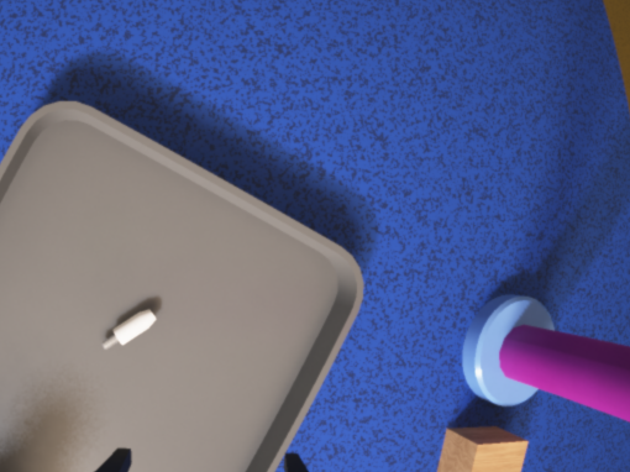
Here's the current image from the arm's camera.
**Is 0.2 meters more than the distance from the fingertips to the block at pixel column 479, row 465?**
nope

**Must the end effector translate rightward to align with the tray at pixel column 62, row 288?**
nope

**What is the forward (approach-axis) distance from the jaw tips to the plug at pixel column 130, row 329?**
About 7.4 inches along the axis.

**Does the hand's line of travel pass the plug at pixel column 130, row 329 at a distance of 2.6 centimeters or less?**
nope

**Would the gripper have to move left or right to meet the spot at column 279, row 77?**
I'd say right.

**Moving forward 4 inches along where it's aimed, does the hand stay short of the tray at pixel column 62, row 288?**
yep

